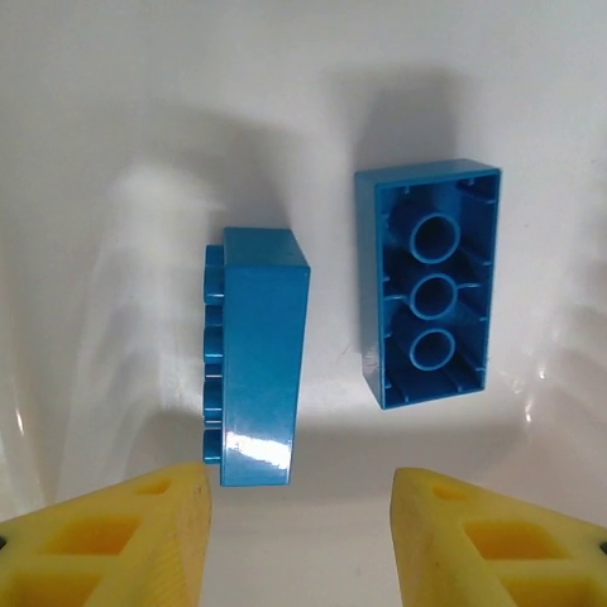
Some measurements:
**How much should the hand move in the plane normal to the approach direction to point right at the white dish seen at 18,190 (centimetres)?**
It's 7.2 cm to the left and 4.4 cm up in the gripper's frame.

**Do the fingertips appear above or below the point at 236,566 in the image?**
In the image, the fingertips are above the point at 236,566.

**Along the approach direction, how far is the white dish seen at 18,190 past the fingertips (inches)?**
The white dish seen at 18,190: 2.2 in.

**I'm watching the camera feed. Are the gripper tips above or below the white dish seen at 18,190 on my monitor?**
The gripper tips appear below the white dish seen at 18,190 in the picture.

